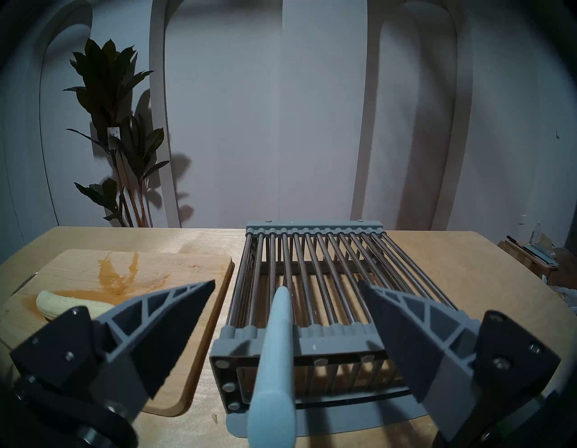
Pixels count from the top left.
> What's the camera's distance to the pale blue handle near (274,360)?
3.7 in
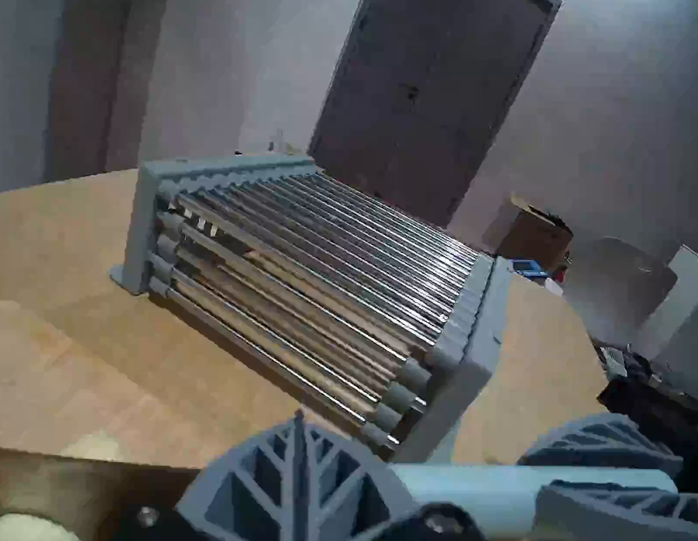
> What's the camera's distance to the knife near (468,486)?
4.6 in
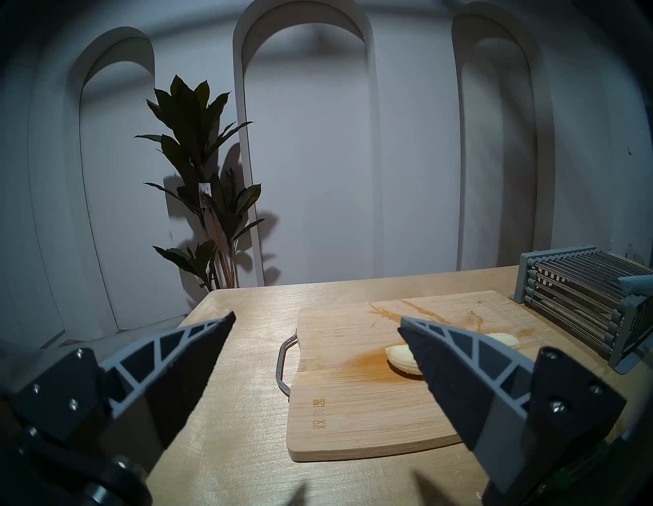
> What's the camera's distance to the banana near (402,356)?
10.0 in
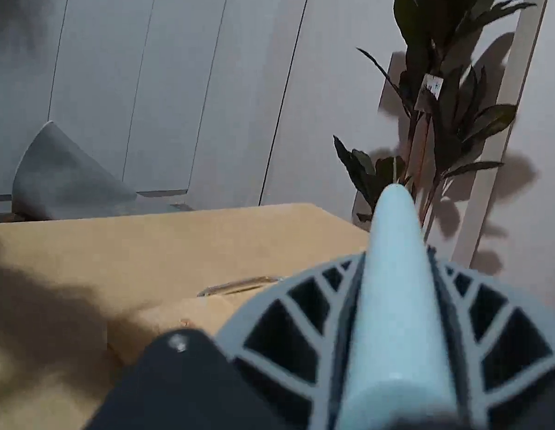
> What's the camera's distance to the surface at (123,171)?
103.2 in
